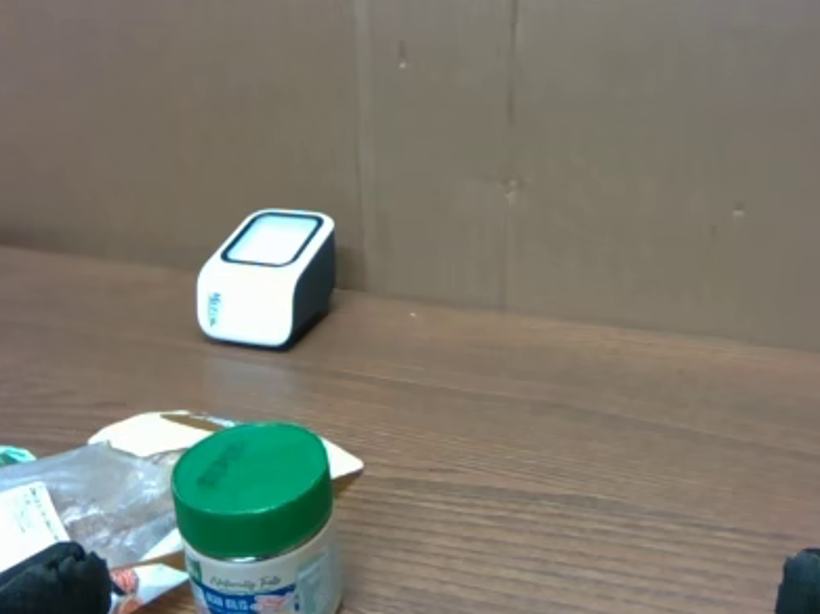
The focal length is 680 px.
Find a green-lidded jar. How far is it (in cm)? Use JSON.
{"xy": [255, 503], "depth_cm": 27.1}
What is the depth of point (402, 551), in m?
0.363
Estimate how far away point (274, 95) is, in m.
0.655
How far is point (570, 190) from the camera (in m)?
0.597
